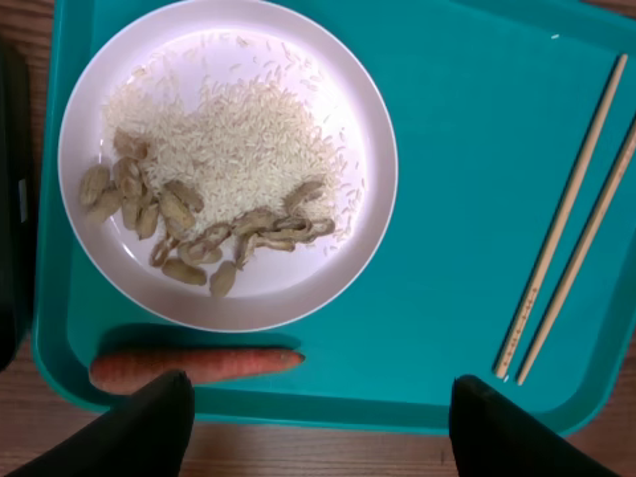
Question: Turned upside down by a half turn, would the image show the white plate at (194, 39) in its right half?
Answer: yes

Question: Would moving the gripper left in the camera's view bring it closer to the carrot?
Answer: yes

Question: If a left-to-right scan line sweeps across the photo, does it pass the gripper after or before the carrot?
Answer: after

